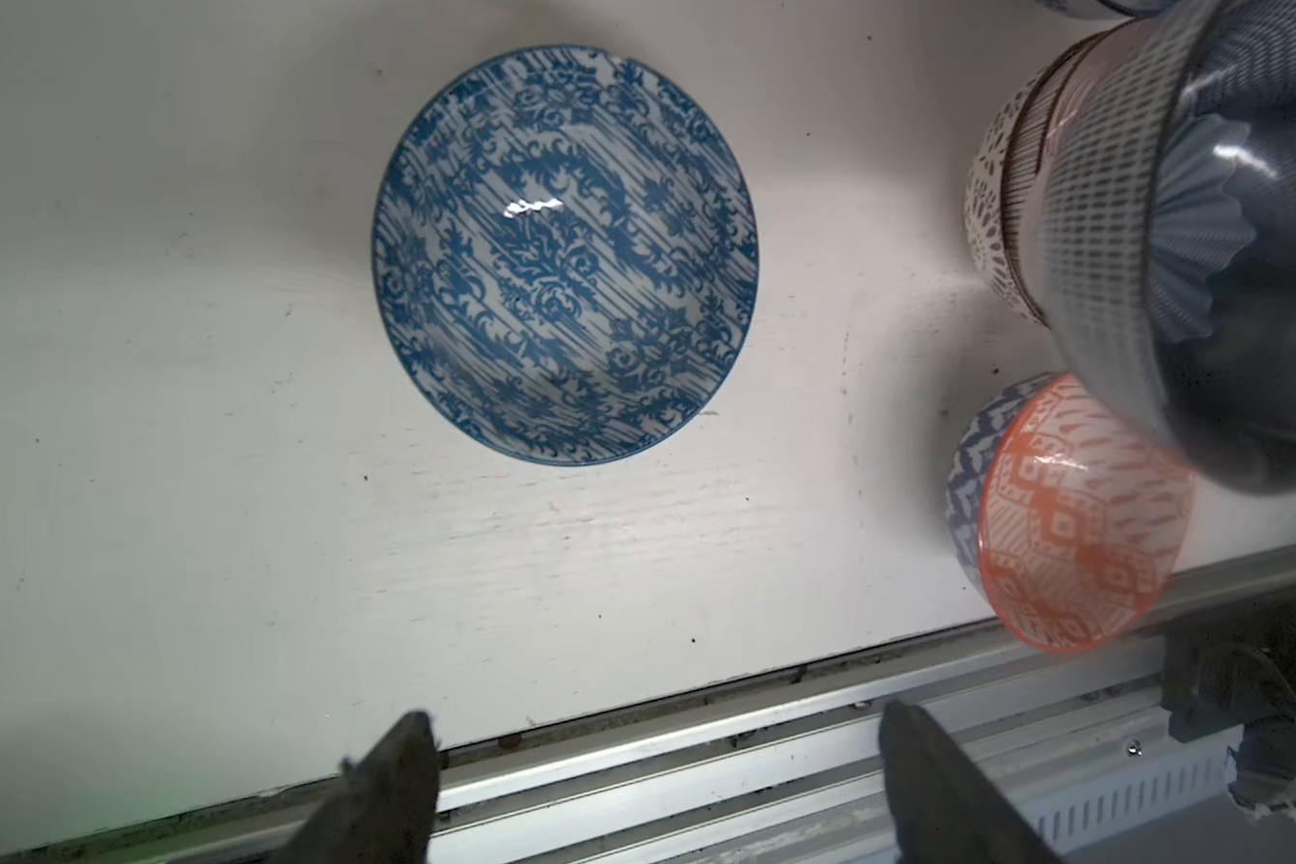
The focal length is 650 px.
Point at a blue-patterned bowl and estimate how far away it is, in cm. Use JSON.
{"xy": [561, 227], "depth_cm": 24.1}
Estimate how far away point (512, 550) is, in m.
0.259
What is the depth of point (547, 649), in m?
0.269
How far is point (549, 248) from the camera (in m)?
0.241
